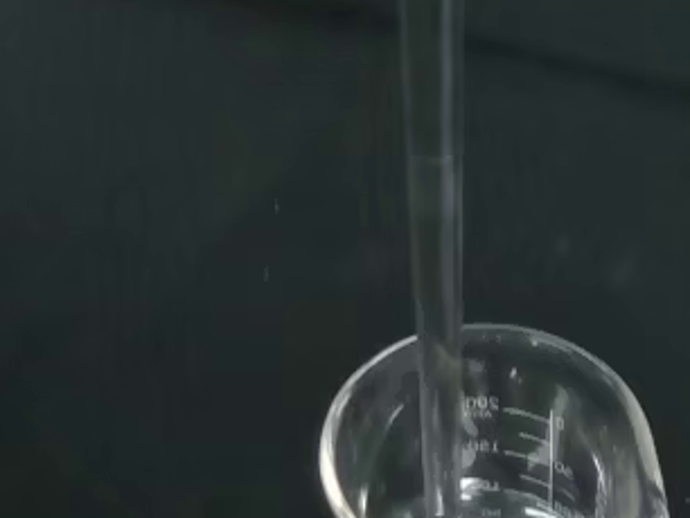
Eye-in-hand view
Which one is farther, camera-wise: the surface at <648, 494> or the surface at <21, 25>?
(A) the surface at <21, 25> (B) the surface at <648, 494>
A
Looking at this photo, what's the depth of the surface at <641, 388>?
(A) 24 cm (B) 41 cm
B
camera to the surface at <82, 338> distance pls
(A) 74 cm (B) 16 cm (C) 27 cm (D) 44 cm
D
Is the surface at <14, 32> or is the surface at <596, 199> the farther one from the camera?
(A) the surface at <14, 32> (B) the surface at <596, 199>
A
Report the point-to-point distance between the surface at <82, 338> and the surface at <648, 494>.
(A) 10 cm (B) 6 cm (C) 22 cm (D) 15 cm
C
Camera-to-surface at <91, 12> range?
(A) 57 cm (B) 110 cm
A
